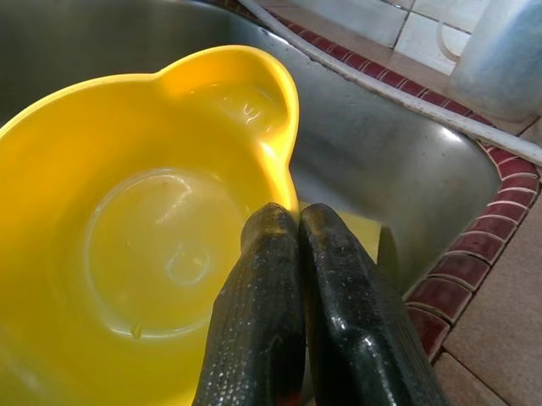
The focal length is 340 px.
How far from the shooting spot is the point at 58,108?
12.0 cm

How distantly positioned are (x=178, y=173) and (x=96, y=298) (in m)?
0.06

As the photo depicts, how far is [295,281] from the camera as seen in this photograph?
0.06 metres

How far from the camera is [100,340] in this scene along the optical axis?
0.13 meters

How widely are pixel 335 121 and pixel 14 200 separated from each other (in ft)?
0.85

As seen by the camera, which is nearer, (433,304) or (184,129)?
(433,304)

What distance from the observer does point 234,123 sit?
0.447ft

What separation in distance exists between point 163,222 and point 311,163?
0.24 meters

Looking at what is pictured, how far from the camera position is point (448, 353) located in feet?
0.34

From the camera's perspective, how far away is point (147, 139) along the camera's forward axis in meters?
0.14

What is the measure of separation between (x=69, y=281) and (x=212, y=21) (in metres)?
0.35

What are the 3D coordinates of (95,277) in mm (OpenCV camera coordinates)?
(-73, 33, 140)

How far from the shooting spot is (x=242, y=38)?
372 mm

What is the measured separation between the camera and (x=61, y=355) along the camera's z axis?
124mm

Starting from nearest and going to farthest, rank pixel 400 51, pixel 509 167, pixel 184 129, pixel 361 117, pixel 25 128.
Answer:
pixel 25 128, pixel 184 129, pixel 509 167, pixel 361 117, pixel 400 51

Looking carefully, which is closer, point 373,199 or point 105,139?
point 105,139

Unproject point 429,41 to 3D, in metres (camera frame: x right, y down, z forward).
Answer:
(0.154, -0.152, 0.323)

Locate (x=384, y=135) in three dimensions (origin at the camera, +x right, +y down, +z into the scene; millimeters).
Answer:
(97, -54, 286)

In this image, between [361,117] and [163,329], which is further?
[361,117]

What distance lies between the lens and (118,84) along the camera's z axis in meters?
0.12

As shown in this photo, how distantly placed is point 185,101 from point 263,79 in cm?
3.2

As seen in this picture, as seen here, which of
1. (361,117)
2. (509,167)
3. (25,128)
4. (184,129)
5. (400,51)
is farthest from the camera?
(400,51)
